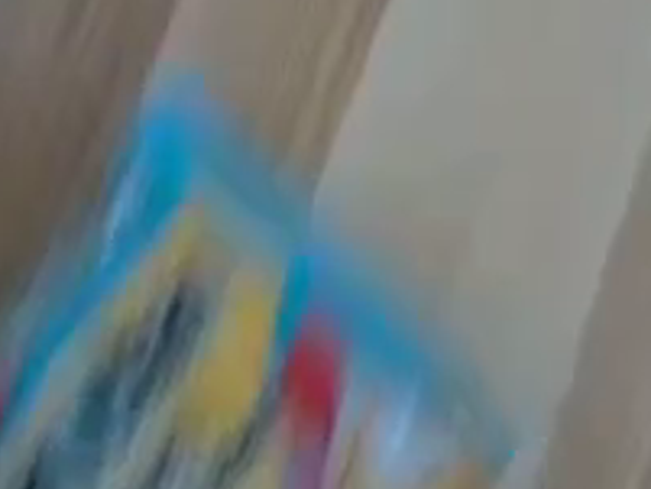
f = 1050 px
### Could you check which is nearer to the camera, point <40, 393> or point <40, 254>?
point <40, 393>

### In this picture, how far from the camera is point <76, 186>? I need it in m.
0.245

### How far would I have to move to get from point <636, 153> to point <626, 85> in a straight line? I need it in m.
0.020

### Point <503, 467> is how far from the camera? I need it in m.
0.288

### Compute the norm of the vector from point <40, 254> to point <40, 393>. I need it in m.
0.042

